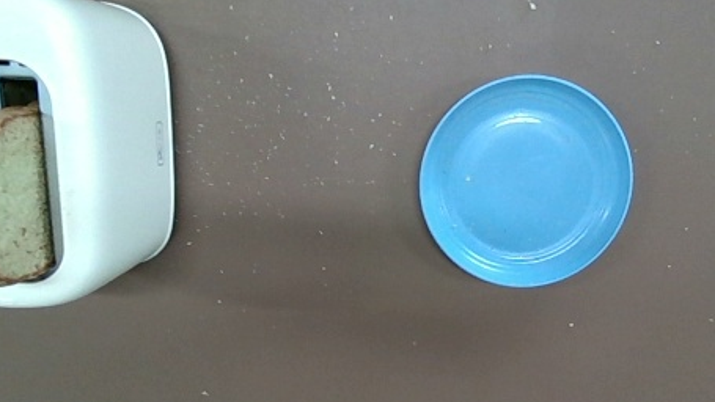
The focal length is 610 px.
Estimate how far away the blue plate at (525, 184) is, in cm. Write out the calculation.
Real size ≈ 19.8 cm
Edge pixels: (420, 181), (632, 181)
Size in the image = 632 - 420 = 212 px
Distance = focal length * real size / size in the image = 610 * 19.8 / 212 = 57.0 cm
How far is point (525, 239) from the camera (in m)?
0.59
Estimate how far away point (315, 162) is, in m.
0.57
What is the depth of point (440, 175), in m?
0.57
